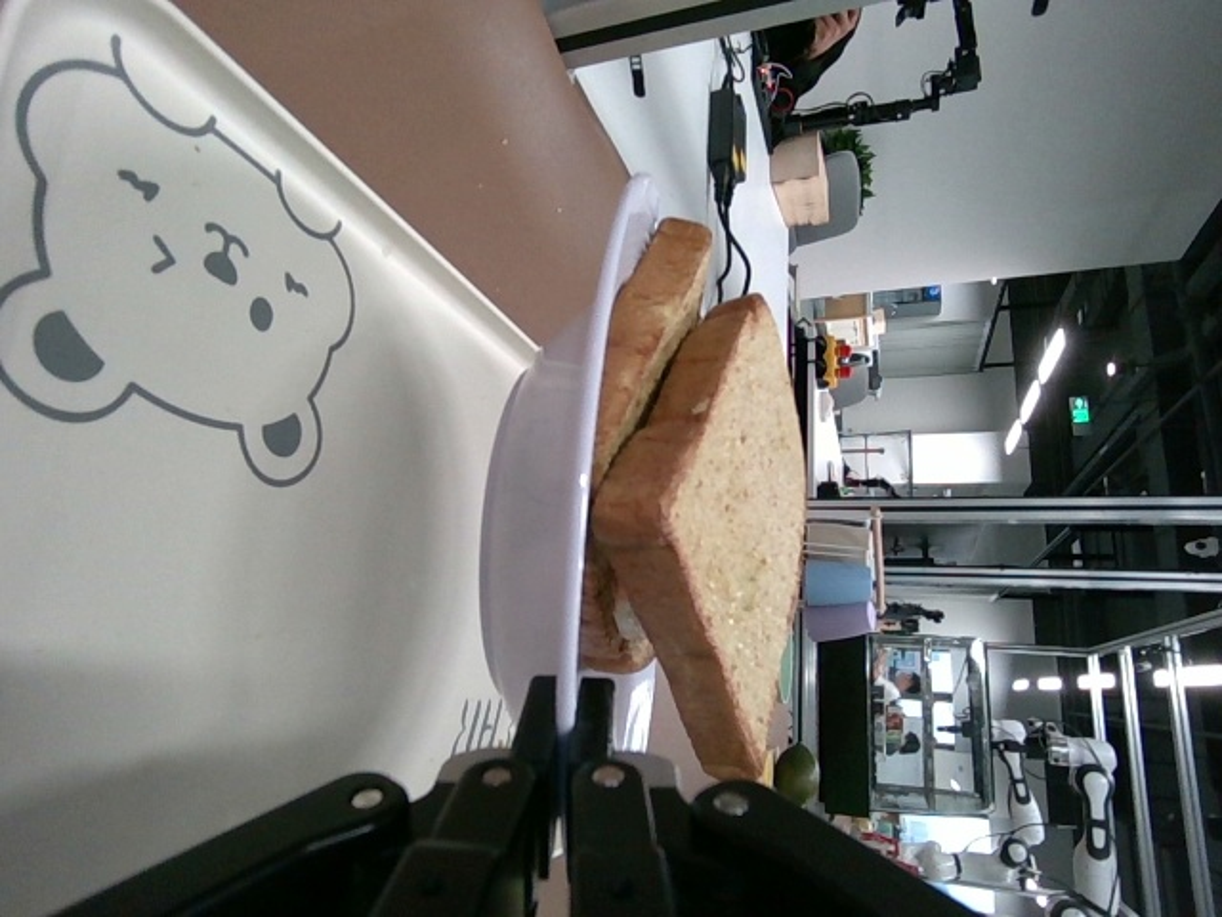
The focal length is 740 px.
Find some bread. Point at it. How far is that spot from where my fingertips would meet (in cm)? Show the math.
Where the fingertips would meet: at (570, 747), depth ≈ 16.4 cm
Bread: at (701, 497), depth ≈ 18.8 cm
Ahead = object depth - fingertip depth = 18.8 - 16.4 = 2.4 cm
Right of the fingertips ≈ 3.2 cm
Down from the fingertips ≈ -5.4 cm
Straight-line distance = √(ahead² + right² + down²) = √(2.4² + 3.2² + (-5.4)²) = 6.7 cm
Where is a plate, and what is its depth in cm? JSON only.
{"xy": [537, 501], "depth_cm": 16.5}
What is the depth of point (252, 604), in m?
0.227
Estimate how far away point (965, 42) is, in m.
1.329
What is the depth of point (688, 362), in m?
0.217
